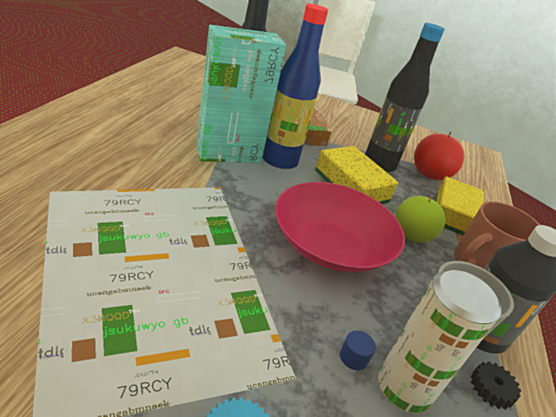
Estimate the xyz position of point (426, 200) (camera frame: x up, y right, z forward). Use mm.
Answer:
(11, 196, 582)

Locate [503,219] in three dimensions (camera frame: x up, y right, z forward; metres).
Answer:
(-0.015, 0.302, 0.592)

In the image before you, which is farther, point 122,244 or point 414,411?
point 122,244

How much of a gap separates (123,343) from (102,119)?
0.42 metres

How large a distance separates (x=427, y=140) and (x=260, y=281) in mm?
410

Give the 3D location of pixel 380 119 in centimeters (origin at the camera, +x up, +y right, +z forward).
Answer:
(14.4, 16.6, 71.4)

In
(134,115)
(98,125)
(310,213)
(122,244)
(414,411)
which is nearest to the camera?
(414,411)

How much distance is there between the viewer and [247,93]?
1.987 feet

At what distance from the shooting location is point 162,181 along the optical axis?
59.7 cm

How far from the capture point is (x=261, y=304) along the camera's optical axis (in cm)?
45.9

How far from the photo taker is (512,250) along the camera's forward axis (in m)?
0.43

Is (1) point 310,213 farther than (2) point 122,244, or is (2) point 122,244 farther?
(1) point 310,213

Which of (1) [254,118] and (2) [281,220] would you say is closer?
(2) [281,220]

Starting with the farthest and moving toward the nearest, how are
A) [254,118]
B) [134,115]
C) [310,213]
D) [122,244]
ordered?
[134,115] → [254,118] → [310,213] → [122,244]

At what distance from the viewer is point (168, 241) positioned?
50.6 cm

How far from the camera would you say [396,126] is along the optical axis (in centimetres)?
69.8

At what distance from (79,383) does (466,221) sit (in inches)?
20.47

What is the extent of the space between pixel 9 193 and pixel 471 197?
2.034 ft

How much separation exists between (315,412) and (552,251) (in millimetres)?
260

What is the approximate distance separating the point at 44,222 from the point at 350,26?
2.24m

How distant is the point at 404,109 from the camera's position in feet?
2.23

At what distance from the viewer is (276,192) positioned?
0.63 meters

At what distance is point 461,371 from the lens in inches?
17.47
